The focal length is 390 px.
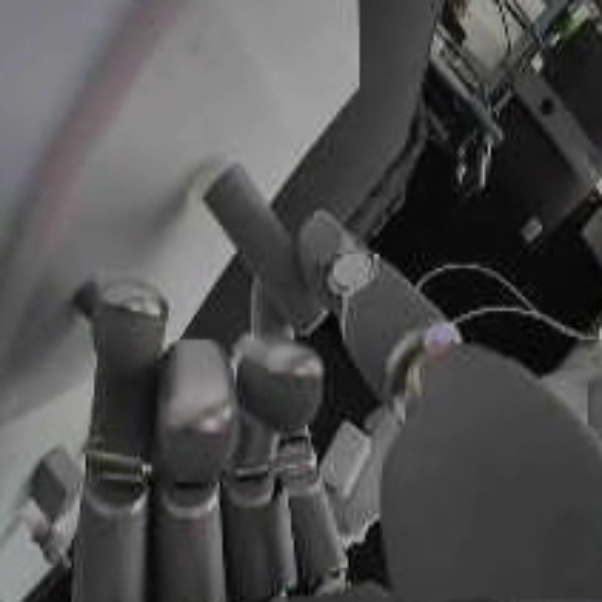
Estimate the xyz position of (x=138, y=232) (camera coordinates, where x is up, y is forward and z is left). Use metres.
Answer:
(0.018, 0.115, 0.051)

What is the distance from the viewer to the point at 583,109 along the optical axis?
0.838 metres

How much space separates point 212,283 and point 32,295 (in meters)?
0.150

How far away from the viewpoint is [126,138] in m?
0.085

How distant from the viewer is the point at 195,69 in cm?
9.0

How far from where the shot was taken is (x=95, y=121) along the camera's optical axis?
0.076 metres

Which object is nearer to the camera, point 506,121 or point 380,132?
point 380,132

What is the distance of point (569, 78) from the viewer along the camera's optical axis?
850 millimetres

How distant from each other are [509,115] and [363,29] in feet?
3.413

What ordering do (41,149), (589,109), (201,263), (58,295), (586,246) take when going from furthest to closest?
(586,246) > (589,109) > (201,263) > (58,295) > (41,149)

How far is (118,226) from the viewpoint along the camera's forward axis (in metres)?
0.103

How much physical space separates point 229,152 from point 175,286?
0.062 metres

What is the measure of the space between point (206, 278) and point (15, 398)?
4.98 inches

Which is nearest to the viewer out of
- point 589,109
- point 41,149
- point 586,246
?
point 41,149

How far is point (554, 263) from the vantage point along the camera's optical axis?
7.064 ft

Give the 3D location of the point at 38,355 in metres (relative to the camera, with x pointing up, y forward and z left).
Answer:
(-0.010, 0.099, 0.078)

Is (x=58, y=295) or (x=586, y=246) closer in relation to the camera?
(x=58, y=295)

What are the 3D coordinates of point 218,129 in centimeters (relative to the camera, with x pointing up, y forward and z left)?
(4.4, 12.0, 2.7)

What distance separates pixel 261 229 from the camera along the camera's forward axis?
0.133 meters

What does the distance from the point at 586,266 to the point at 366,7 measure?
2.703 meters

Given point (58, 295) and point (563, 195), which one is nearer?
point (58, 295)

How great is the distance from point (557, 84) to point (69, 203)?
47.26 inches

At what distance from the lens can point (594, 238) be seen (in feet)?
7.095
